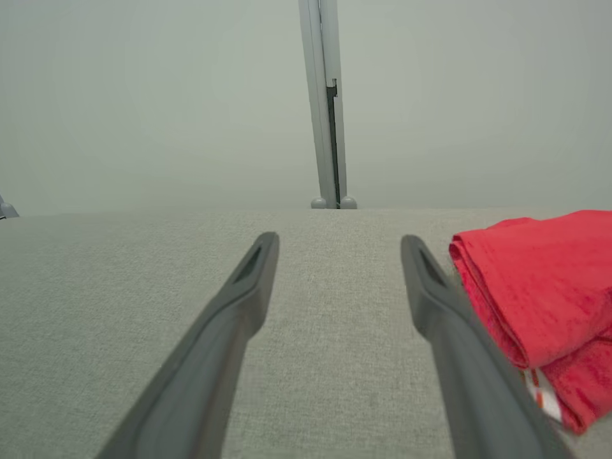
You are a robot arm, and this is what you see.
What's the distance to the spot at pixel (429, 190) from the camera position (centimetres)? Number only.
68.8

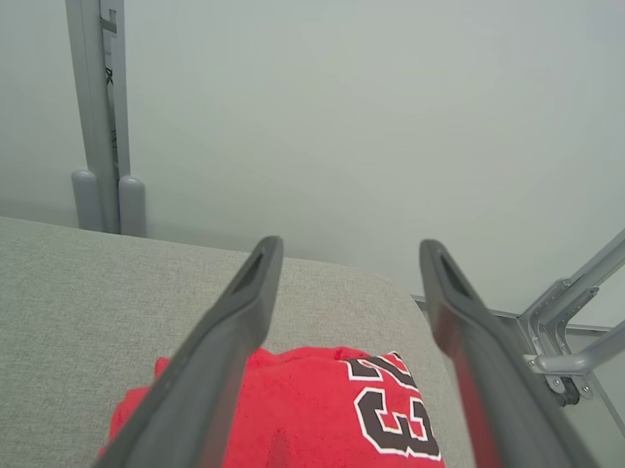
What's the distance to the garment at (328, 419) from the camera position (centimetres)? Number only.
22.0

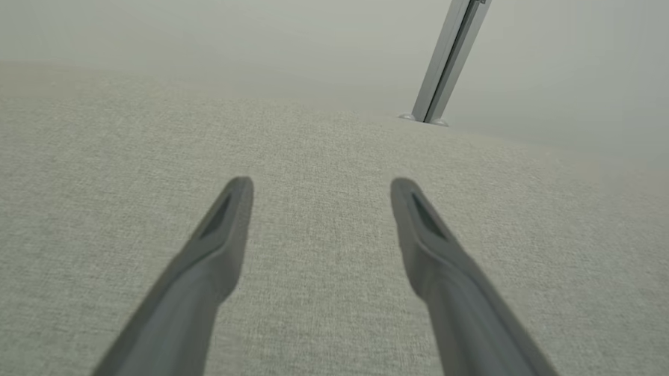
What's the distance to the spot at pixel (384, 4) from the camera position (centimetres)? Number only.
61.6

